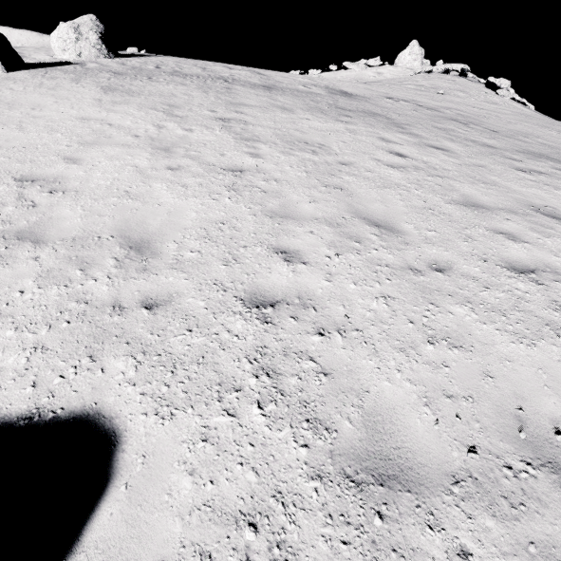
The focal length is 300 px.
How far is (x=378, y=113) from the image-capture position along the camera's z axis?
12.6 m

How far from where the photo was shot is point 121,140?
804cm

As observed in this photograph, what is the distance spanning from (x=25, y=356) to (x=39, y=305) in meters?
0.78

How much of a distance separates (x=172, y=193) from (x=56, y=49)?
781 inches

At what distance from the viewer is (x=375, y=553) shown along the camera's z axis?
219 centimetres

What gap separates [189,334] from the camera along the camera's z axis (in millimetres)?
3531

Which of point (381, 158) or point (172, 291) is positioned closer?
point (172, 291)

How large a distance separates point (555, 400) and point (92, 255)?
600 cm

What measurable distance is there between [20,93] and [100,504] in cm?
1457

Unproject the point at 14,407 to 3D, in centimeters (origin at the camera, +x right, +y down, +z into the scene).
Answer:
(-247, 118, 286)

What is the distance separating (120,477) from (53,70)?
753 inches

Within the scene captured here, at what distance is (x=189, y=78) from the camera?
14.9m

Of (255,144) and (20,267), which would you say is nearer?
(20,267)

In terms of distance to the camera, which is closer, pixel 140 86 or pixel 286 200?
pixel 286 200

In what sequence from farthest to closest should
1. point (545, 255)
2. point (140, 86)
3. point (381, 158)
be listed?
point (140, 86) → point (381, 158) → point (545, 255)

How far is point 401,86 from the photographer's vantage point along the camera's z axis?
74.7ft

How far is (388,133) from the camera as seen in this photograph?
10.3 metres

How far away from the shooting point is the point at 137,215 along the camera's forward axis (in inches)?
211

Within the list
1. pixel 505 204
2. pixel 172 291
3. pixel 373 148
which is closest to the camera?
pixel 172 291

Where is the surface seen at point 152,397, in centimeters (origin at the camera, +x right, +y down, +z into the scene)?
(-124, 113, 297)

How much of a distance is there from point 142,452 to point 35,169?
6.81 metres

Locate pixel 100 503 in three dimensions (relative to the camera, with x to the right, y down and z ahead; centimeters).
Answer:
(-138, 171, 235)

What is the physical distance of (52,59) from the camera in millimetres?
17069
